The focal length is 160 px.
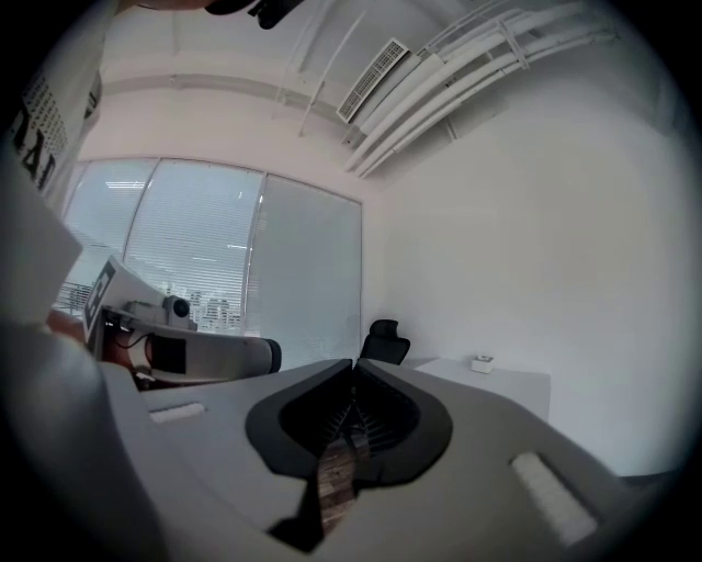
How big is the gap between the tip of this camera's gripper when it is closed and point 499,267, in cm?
121.6

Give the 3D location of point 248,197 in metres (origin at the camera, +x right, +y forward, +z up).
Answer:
(-0.882, 1.194, 0.695)

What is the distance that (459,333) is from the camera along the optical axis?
106.0 centimetres

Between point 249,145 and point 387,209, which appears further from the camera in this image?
point 387,209

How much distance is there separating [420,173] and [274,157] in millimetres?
1462

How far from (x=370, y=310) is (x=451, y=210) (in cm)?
119.9

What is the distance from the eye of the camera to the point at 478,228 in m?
0.978

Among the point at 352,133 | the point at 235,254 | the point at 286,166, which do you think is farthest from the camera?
the point at 352,133

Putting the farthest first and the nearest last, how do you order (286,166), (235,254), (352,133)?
1. (352,133)
2. (286,166)
3. (235,254)

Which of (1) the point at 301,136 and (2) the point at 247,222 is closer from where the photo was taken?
(2) the point at 247,222

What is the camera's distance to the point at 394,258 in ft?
5.612

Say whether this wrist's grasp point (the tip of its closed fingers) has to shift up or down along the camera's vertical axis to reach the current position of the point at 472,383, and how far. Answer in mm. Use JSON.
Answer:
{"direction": "down", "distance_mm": 494}

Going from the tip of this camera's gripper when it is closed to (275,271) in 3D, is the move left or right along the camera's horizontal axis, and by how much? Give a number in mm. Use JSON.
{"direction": "left", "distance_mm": 610}

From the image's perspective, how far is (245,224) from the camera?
46.14 inches

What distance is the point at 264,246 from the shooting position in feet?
4.083

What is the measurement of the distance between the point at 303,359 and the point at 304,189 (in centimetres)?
156.5

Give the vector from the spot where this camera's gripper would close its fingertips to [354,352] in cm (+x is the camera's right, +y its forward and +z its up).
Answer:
(3.5, 145.3, -68.4)

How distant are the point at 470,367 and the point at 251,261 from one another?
174.7 centimetres

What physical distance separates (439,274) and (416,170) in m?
1.124

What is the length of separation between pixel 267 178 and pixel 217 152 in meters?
0.575

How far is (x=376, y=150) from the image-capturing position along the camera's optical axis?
143.3cm

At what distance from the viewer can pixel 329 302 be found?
1.481 m

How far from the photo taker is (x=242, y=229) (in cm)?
116.2

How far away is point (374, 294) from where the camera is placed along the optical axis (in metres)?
1.747

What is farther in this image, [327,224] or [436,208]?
[327,224]

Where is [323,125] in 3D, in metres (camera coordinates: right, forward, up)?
(-0.368, 1.644, 1.942)

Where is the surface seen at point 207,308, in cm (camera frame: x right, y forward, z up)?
(-105.7, 97.9, -22.3)
